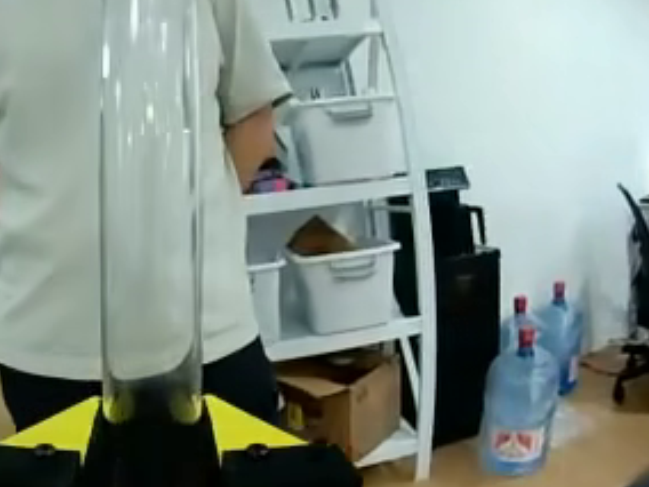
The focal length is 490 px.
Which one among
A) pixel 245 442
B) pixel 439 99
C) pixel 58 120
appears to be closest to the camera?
pixel 245 442

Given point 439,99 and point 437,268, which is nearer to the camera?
point 437,268

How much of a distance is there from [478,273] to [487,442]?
1.897 ft

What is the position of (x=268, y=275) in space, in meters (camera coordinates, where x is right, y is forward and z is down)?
(-0.152, 1.311, 0.087)

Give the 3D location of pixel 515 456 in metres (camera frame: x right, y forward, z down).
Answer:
(0.683, 1.415, 0.680)

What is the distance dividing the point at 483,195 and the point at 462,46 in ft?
2.021

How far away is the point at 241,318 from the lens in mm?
612

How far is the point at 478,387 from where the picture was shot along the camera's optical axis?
5.542 feet

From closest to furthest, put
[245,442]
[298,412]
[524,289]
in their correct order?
[245,442] < [298,412] < [524,289]

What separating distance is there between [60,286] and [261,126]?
0.356 meters

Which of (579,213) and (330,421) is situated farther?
(579,213)

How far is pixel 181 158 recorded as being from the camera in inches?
3.82

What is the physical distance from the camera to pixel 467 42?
1.892 m

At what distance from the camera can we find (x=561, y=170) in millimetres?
2026

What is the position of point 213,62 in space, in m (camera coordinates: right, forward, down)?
(-0.130, 0.567, -0.228)

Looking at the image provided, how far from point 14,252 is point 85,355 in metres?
0.151

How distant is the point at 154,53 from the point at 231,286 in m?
0.530

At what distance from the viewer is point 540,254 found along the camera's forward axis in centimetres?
204.5

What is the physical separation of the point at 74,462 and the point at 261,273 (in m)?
1.241

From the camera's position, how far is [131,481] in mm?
87

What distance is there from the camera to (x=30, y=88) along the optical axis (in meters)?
0.465

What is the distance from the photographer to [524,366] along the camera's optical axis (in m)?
1.430

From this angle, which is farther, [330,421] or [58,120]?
[330,421]
